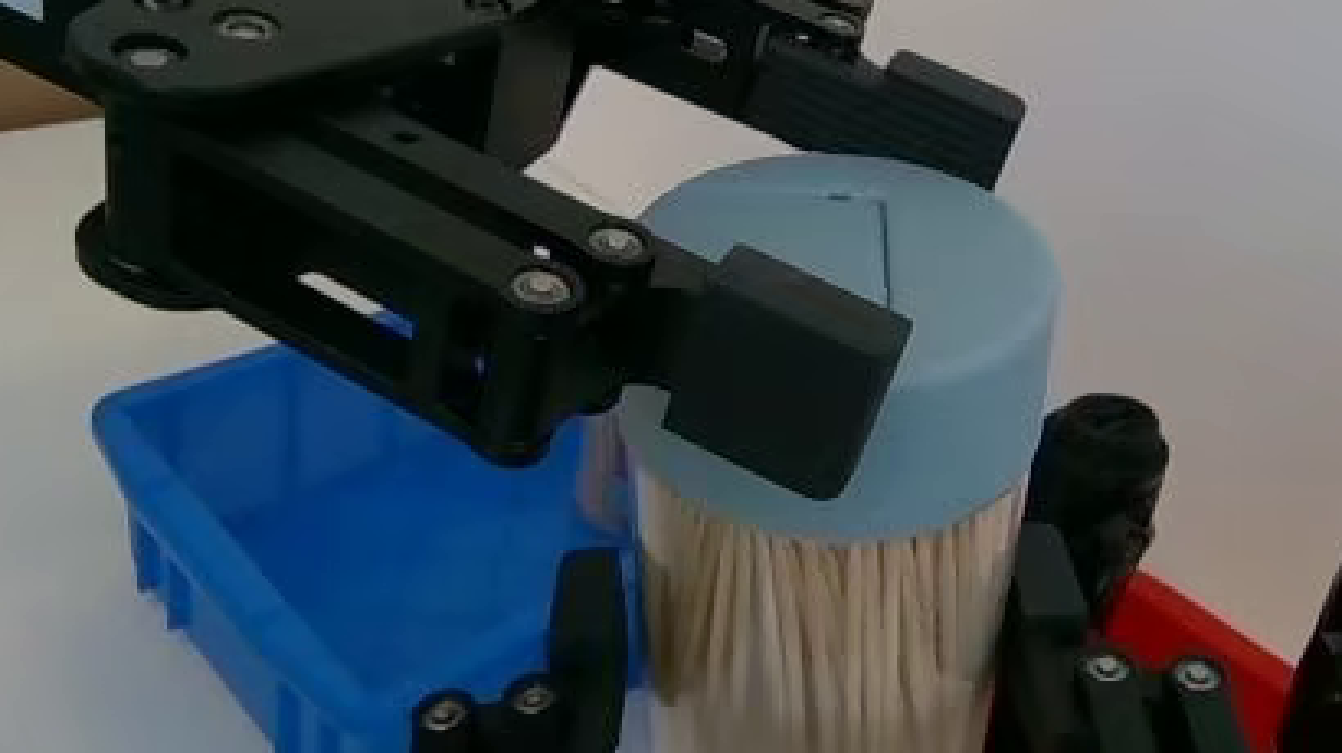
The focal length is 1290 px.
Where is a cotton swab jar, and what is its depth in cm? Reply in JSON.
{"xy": [819, 626], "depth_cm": 13.1}
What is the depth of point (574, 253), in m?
0.117
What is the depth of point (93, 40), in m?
0.115
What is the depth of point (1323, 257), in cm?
48.5
